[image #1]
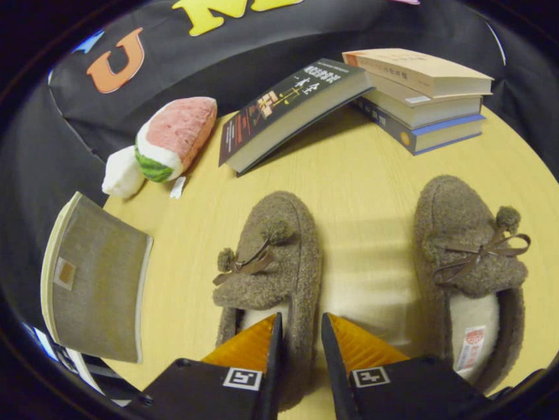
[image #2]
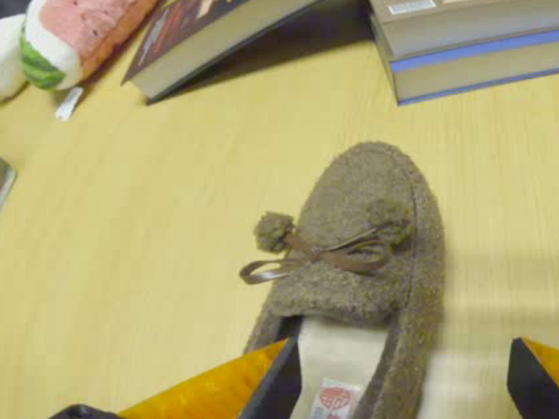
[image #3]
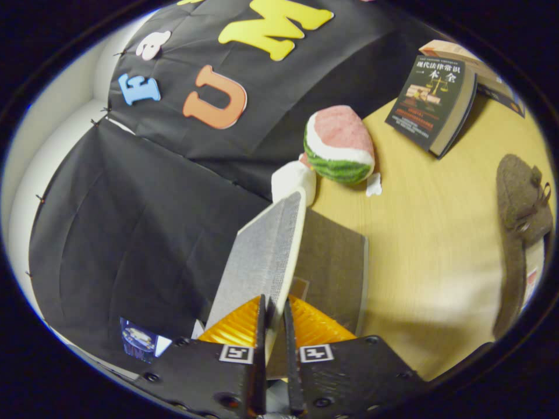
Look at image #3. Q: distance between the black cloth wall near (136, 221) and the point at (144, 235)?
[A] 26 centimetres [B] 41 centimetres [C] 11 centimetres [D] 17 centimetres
[C]
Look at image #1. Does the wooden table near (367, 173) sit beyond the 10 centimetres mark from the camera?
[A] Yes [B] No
[A]
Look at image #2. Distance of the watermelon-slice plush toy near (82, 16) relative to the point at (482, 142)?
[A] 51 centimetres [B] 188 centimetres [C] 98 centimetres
[A]
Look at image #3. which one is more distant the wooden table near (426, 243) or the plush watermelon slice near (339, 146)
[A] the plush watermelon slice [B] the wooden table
[A]
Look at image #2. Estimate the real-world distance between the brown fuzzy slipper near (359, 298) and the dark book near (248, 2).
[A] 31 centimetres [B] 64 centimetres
[A]
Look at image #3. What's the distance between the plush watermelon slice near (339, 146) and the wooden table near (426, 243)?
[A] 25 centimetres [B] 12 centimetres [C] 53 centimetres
[A]
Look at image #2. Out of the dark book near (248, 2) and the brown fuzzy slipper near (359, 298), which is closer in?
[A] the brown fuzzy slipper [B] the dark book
[A]
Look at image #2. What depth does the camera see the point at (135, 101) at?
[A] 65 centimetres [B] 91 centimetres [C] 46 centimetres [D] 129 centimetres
[C]
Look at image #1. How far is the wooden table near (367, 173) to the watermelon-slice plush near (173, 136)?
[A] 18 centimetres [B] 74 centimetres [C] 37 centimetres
[C]
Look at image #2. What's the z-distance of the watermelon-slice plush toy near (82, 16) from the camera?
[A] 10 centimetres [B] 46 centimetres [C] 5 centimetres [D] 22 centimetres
[B]
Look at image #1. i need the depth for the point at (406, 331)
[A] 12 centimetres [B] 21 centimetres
[A]
